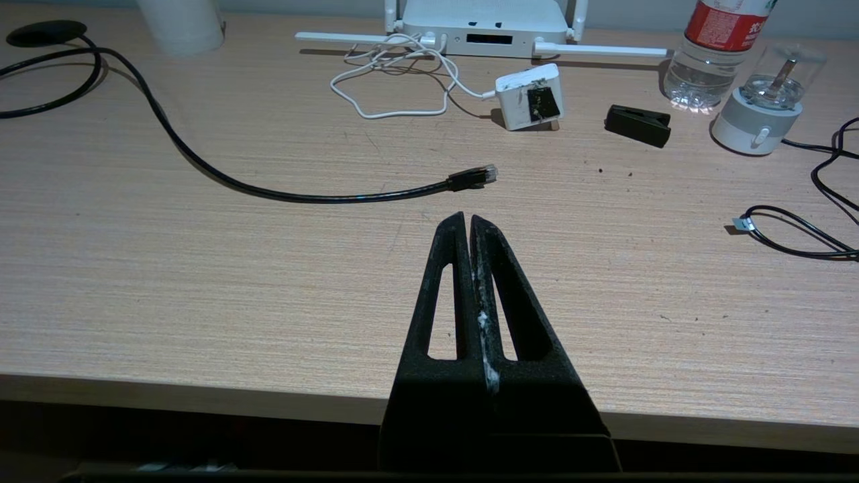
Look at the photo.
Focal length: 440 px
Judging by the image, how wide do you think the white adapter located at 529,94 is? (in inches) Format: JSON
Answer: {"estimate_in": 2.3}
